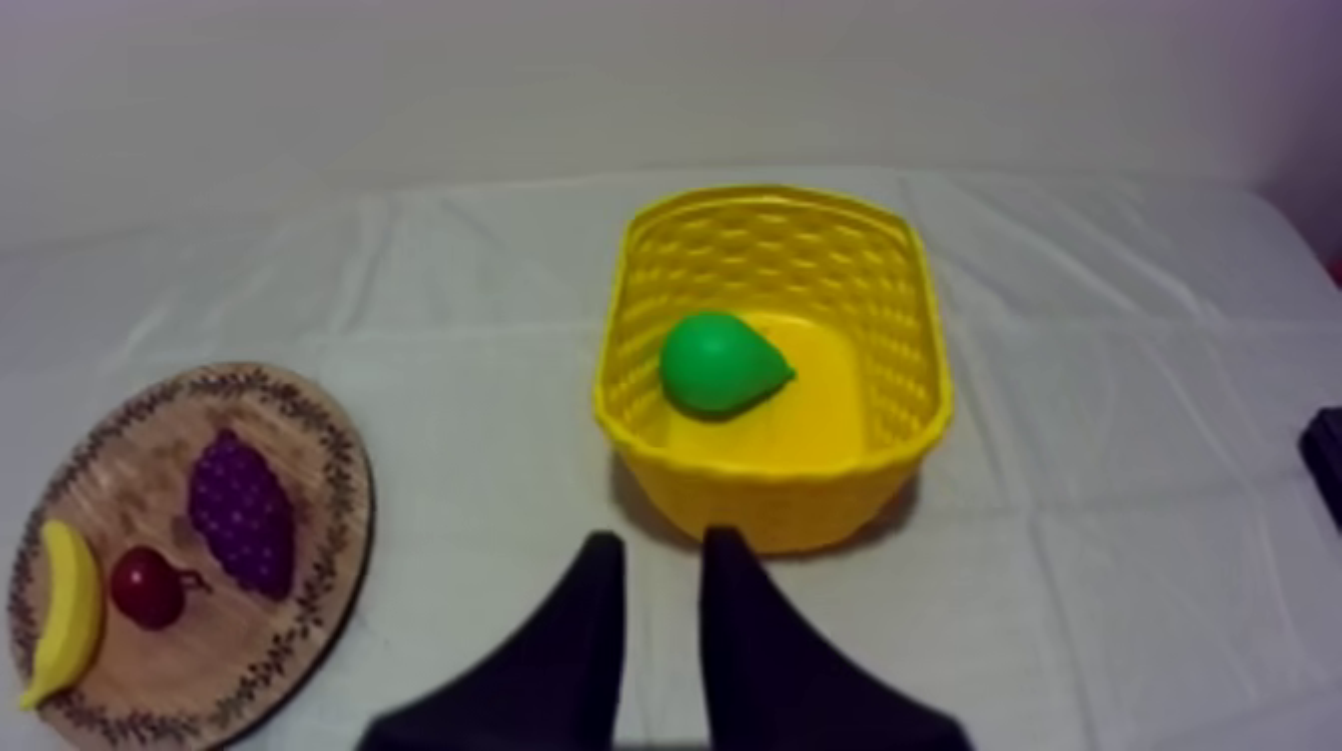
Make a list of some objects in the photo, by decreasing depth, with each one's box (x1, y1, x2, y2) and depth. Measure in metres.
- yellow basket: [595, 186, 953, 553]; 0.512 m
- green toy fruit: [659, 312, 795, 419]; 0.456 m
- purple toy grapes: [188, 429, 296, 601]; 0.392 m
- round wooden plate: [8, 364, 373, 751]; 0.370 m
- red toy cherry: [110, 545, 208, 631]; 0.367 m
- yellow toy banana: [20, 519, 104, 709]; 0.338 m

